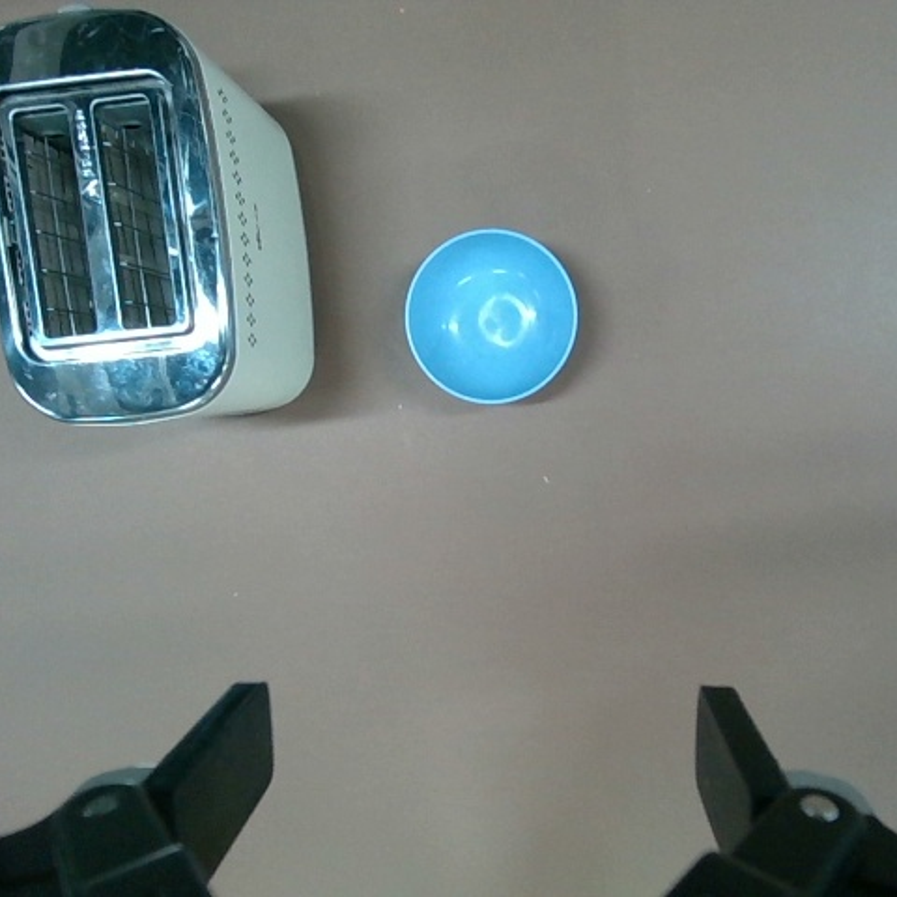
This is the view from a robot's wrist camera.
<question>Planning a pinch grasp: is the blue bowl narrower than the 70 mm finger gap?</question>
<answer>No</answer>
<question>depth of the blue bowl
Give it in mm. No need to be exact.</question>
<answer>599 mm</answer>
